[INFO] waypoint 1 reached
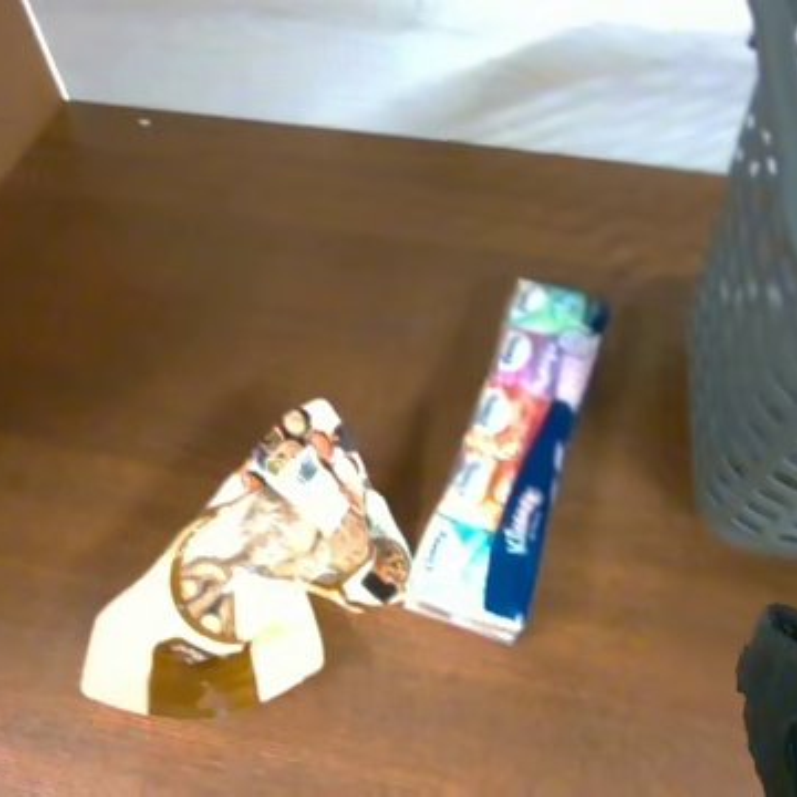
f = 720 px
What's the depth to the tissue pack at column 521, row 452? 47.3 cm
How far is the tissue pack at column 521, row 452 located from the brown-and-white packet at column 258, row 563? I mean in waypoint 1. 18.4 cm
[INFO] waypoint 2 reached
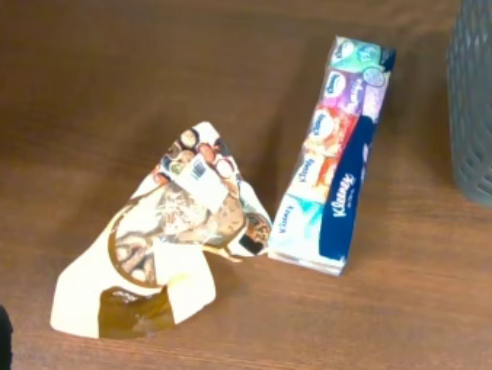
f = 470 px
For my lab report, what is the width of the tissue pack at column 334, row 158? 6.8 cm
